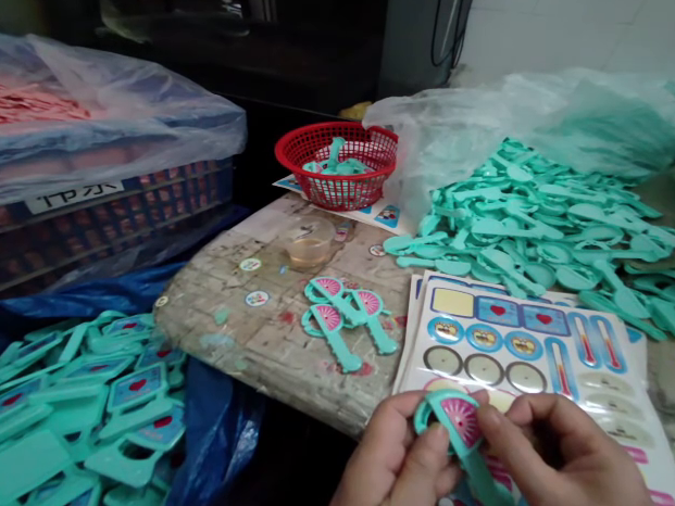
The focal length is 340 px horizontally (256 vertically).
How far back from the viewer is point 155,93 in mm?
640

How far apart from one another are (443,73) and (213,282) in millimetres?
1019

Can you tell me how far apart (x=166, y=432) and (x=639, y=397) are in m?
0.45

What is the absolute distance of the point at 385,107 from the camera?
42.8 cm

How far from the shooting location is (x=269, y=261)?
0.47m

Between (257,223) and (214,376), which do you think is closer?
(214,376)

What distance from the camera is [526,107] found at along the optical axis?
38.8cm

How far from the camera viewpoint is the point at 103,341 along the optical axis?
47.8cm

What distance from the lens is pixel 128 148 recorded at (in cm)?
55.3

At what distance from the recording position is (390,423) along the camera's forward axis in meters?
0.23

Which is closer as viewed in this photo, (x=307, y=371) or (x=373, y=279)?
(x=307, y=371)

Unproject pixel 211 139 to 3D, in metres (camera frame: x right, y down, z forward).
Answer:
(-0.216, -0.260, 0.580)

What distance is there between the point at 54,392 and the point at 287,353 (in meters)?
0.23

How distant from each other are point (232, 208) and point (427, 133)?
2.226ft

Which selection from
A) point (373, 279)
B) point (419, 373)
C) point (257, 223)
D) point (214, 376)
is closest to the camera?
point (419, 373)

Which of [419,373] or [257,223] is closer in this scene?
[419,373]

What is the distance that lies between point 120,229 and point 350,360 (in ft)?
1.88

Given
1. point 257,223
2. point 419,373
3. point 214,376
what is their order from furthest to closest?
1. point 257,223
2. point 214,376
3. point 419,373

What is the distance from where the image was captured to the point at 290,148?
501mm

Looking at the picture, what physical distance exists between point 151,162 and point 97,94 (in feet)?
1.07

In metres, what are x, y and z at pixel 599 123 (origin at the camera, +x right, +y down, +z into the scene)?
(0.441, -0.288, 0.491)

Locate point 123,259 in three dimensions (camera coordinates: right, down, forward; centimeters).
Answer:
(-38.6, 0.8, 68.0)

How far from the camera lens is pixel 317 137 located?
0.52 meters
